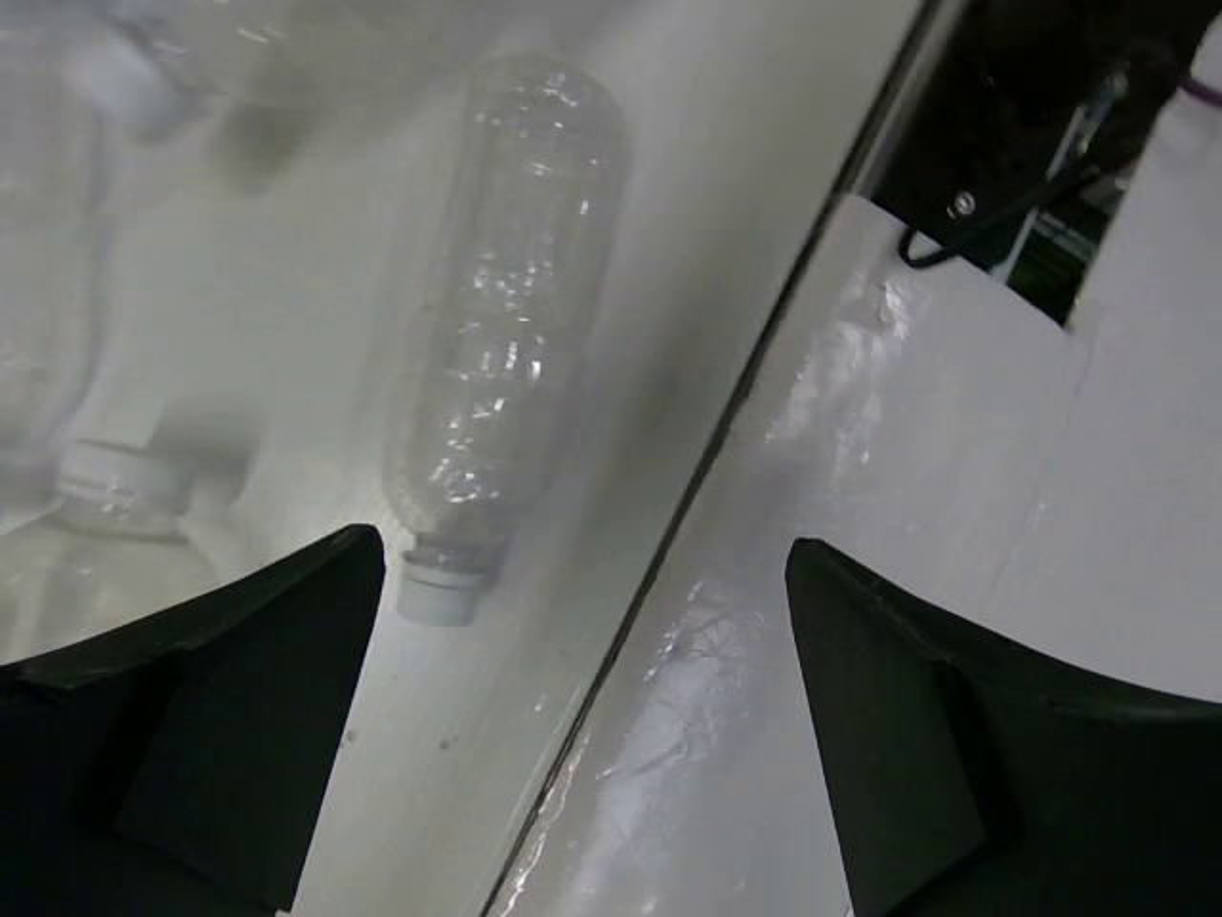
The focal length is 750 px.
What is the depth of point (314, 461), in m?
0.309
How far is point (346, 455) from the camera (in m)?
0.311
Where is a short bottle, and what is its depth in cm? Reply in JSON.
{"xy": [62, 562], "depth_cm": 29.3}
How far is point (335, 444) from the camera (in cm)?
31.0
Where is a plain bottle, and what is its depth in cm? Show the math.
Position in the image: (537, 191)
Opposite edges: (436, 622), (564, 65)
Apparent span = sqrt((564 - 436)^2 + (622 - 65)^2) = 572 px
Actual span: about 24.9 cm
Distance = focal length * actual span / apparent span = 750 * 24.9 / 572 = 32.6 cm
